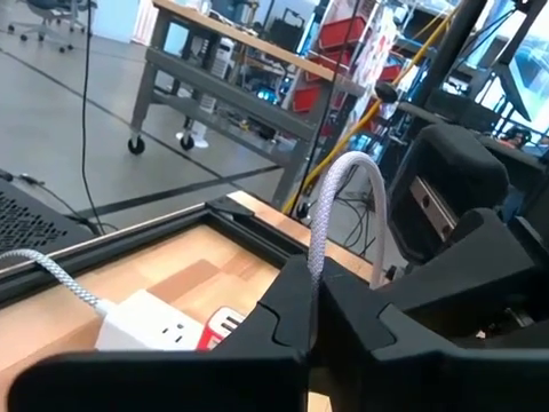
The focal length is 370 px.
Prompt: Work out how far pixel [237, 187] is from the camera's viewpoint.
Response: The camera is 2.64 m from pixel [237, 187].

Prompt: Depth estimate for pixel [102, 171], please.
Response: That's 2.06 m.

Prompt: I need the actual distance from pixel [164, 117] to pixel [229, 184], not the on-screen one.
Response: About 1.20 m apart.

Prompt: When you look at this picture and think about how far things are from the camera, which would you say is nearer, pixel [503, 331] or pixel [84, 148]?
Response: Pixel [503, 331] is closest.

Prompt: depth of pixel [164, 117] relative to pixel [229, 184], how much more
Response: 0.74 m farther.

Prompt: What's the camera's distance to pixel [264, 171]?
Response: It's roughly 3.20 m from the lens.

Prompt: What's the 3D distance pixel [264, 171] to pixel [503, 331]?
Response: Best guess: 3.10 m.

